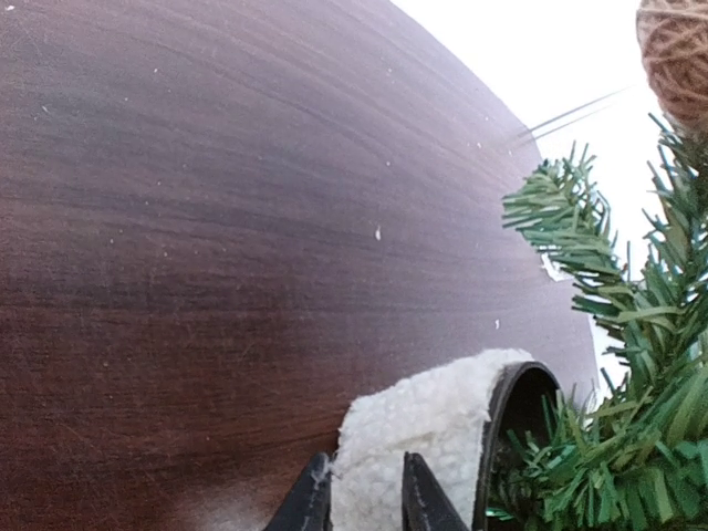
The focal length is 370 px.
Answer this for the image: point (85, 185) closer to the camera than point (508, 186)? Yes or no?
yes
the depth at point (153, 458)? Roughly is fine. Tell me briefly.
Estimated at 0.09 m.
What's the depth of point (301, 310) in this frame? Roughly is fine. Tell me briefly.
Somewhere near 0.14 m.
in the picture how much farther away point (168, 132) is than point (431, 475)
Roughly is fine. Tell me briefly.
0.04 m, approximately.
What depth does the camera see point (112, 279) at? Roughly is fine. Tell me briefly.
Looks like 0.09 m.
